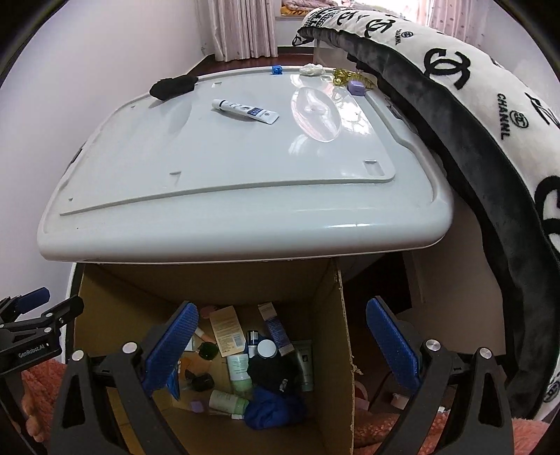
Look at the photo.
What's the depth of pixel column 102, row 254 in this frame? Report lengths in millimeters. -> 175 millimeters
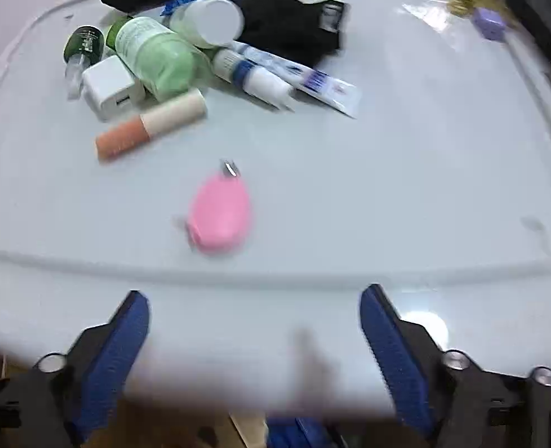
What's the depth of pixel column 476, row 21 in this frame? Report lengths in millimeters. -> 252 millimeters
